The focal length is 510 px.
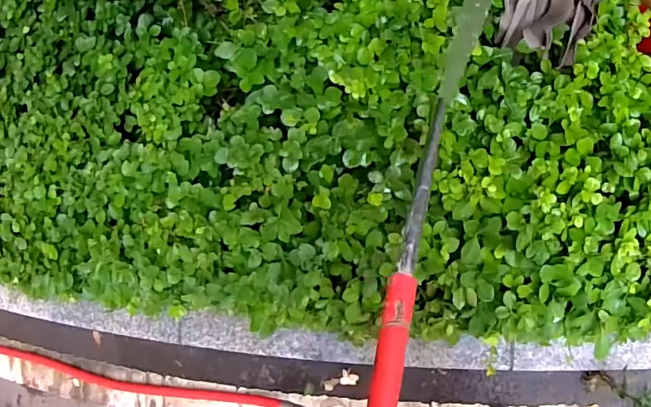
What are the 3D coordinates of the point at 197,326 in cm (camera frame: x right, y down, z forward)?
(-35.8, 31.4, 132.1)

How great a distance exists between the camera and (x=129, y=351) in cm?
144.0

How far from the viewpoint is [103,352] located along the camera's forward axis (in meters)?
1.456

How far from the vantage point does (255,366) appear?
4.365 feet

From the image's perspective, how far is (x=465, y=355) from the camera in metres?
1.165

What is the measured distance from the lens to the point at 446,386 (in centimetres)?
123.3

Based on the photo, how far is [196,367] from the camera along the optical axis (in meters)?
1.379

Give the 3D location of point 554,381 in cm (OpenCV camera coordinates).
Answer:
(57.1, 46.8, 116.3)

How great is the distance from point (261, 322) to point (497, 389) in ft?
2.076

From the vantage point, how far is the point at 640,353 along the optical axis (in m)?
1.070

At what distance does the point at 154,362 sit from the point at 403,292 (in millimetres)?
1159

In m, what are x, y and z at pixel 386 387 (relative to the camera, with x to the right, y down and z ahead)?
(0.050, 0.169, 0.448)

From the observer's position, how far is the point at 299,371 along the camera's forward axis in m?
1.312

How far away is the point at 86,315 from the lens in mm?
1392
